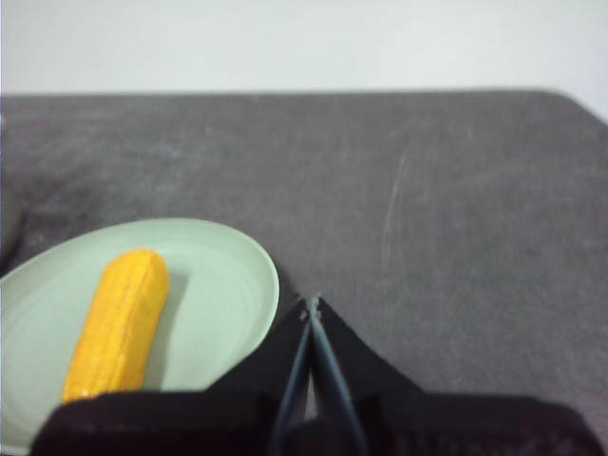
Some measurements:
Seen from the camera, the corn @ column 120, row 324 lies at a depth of 0.242 m.
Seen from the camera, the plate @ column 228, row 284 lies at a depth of 0.316 m.
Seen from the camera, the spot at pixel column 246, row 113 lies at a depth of 0.654 m.
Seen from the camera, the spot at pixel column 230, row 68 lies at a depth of 0.741 m.
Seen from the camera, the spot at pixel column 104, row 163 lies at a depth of 0.515 m.
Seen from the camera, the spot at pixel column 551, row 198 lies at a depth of 0.410 m.
